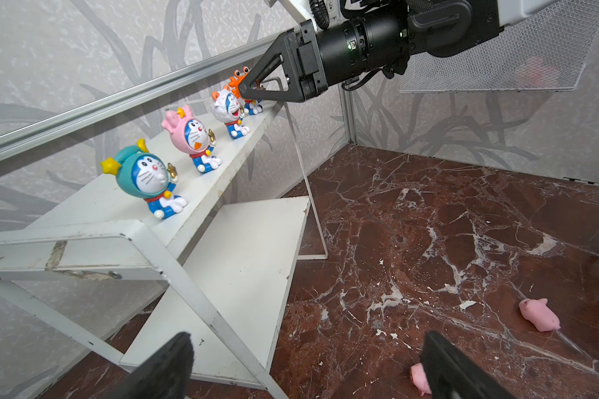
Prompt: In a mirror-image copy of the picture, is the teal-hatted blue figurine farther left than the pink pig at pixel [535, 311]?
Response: No

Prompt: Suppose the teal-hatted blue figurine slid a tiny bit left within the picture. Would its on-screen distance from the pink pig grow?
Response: Yes

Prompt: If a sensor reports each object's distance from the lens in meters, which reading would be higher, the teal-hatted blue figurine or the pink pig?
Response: The pink pig

